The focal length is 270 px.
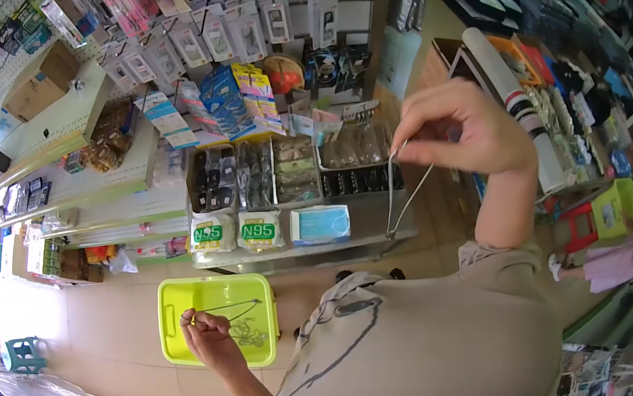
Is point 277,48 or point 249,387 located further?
point 277,48

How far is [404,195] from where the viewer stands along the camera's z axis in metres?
0.94

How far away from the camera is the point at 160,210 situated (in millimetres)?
967

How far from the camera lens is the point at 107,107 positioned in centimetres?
75.6

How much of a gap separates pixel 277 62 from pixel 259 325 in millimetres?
1149

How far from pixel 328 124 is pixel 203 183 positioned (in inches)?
20.60

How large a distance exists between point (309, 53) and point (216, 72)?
240 mm

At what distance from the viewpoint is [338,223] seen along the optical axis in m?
0.85

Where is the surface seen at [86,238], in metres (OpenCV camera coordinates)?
(-1.472, 0.235, 1.259)

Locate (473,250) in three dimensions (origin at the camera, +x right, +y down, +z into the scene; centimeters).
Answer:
(23.6, 7.3, 34.7)

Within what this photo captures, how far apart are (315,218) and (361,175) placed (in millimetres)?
221

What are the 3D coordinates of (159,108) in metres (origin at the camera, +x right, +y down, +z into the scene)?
(-0.449, -0.270, 0.662)

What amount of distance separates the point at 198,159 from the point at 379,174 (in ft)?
2.22

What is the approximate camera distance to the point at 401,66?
77.3 cm

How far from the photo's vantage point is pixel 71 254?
50.43 inches

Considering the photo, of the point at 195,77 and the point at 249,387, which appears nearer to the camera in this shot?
the point at 249,387

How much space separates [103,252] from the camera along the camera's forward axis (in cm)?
144.0

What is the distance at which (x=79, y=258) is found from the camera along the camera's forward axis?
139.5cm

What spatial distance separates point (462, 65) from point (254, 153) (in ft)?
4.64

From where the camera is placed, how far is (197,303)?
48.45 inches

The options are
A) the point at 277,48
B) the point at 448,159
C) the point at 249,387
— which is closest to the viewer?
the point at 448,159

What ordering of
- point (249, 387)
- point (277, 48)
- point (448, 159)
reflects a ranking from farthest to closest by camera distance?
point (277, 48), point (249, 387), point (448, 159)
